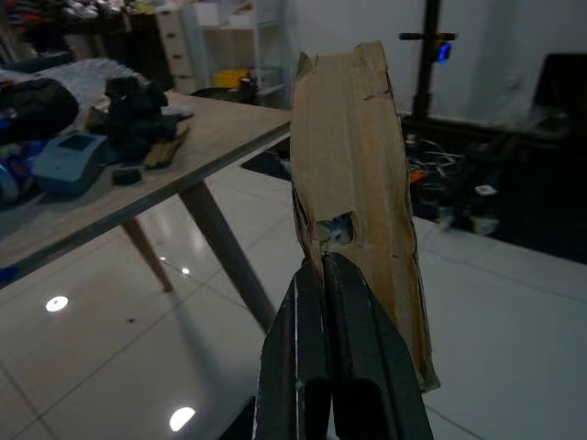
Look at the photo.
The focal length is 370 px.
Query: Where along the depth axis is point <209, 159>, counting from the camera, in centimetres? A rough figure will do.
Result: About 43 cm from the camera.
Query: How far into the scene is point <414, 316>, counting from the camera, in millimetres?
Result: 117 mm.
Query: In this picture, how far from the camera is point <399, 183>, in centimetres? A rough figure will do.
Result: Around 13 cm.
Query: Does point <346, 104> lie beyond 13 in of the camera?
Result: no
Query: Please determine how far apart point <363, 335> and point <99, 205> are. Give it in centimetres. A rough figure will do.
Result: roughly 36 cm
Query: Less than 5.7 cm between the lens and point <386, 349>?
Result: no
